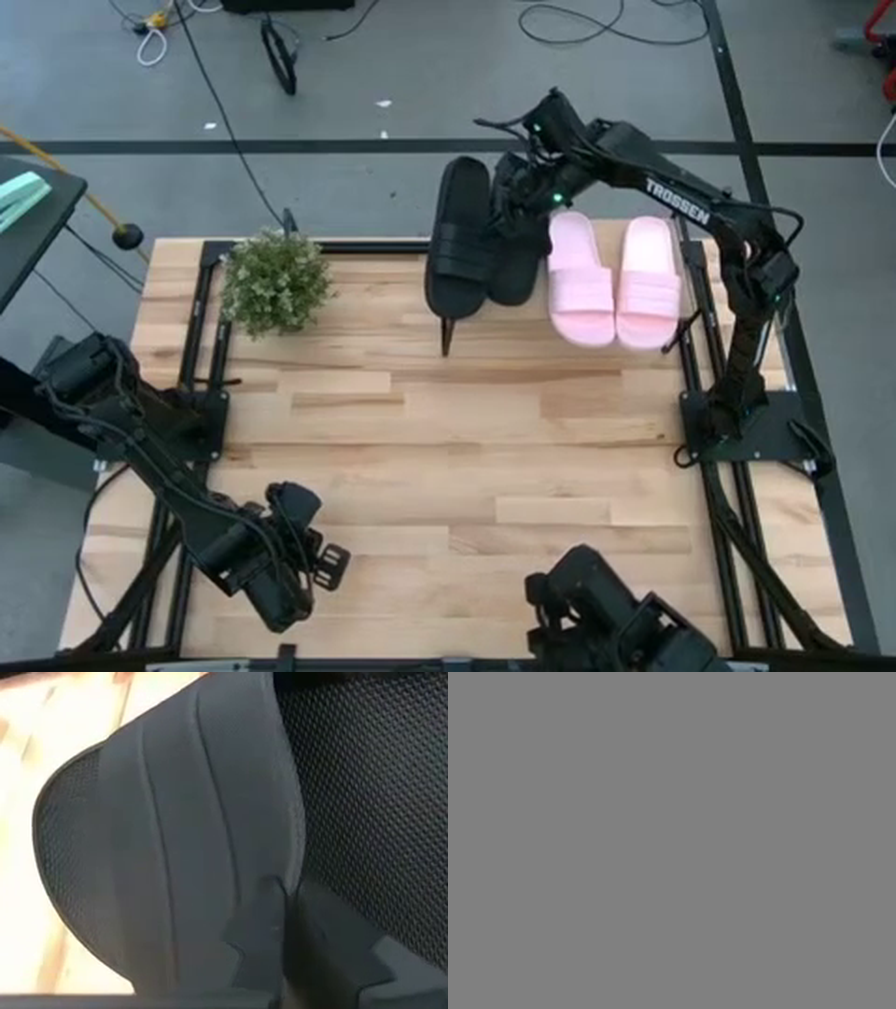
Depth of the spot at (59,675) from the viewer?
0.577 m
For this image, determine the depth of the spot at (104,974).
0.386 m
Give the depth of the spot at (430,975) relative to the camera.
0.062 m
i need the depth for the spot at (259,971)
0.064 m
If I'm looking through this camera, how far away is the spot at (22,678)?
0.602 m
